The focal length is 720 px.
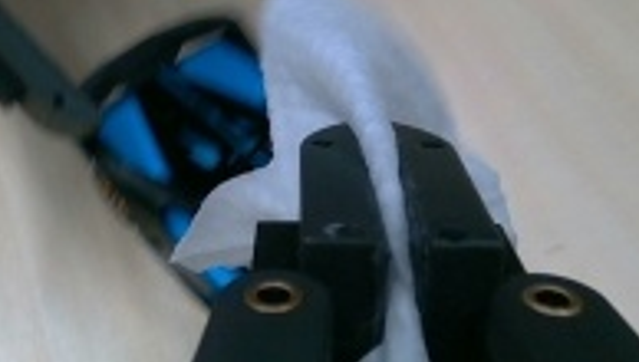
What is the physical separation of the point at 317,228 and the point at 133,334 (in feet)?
0.443

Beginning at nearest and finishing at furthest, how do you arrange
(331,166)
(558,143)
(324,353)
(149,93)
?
(324,353), (331,166), (149,93), (558,143)

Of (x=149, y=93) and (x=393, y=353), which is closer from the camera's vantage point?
(x=393, y=353)

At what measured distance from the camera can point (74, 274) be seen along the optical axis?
206 millimetres

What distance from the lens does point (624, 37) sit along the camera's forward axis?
0.863 ft

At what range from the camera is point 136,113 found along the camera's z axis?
0.203m

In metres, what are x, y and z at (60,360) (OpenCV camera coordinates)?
(-0.070, 0.048, 0.194)

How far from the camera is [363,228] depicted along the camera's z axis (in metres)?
0.079

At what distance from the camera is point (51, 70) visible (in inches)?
6.32

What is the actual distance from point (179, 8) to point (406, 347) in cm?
21.1

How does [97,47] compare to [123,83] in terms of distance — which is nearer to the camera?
[123,83]

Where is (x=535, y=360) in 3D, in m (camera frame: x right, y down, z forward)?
(0.019, 0.016, 0.065)

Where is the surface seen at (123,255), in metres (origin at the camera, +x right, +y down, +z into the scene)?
(-0.058, 0.022, 0.210)

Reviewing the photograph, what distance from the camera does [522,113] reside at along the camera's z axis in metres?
0.242

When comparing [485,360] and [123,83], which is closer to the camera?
[485,360]

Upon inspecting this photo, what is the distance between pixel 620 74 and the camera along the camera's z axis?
0.253 m

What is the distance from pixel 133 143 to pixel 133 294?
0.043 meters

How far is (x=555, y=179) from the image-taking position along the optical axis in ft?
0.752

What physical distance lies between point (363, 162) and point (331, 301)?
28 mm

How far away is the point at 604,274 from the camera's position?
21.2cm

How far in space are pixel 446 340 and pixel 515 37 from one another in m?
0.204

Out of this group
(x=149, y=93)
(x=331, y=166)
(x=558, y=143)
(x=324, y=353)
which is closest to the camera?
(x=324, y=353)

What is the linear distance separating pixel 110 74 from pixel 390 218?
14.0cm
